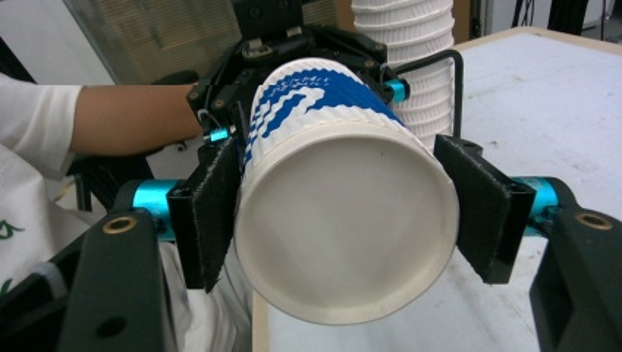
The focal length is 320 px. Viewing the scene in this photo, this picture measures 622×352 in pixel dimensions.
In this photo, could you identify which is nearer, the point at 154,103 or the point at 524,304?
the point at 524,304

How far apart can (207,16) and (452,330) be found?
2.68 m

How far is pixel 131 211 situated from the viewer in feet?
0.24

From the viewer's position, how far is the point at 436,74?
255mm

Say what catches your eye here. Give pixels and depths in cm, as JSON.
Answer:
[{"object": "white sleeve", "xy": [33, 118], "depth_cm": 34.3}]

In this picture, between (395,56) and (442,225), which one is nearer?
(442,225)

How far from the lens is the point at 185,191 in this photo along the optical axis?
0.246ft

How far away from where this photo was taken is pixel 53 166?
1.232ft

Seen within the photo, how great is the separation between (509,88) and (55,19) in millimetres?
2761

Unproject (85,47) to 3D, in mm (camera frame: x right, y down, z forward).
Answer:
(-1598, -915, 2244)

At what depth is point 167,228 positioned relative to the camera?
0.265ft

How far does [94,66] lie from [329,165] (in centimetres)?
286.7

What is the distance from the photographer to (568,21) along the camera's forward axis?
114.6cm

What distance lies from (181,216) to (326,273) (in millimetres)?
41

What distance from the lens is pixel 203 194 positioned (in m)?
0.08

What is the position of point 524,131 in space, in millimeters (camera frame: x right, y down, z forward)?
(234, -49, 346)

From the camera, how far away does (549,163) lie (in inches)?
11.70

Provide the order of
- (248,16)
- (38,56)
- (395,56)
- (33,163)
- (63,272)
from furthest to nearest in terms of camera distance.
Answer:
1. (38,56)
2. (33,163)
3. (395,56)
4. (248,16)
5. (63,272)
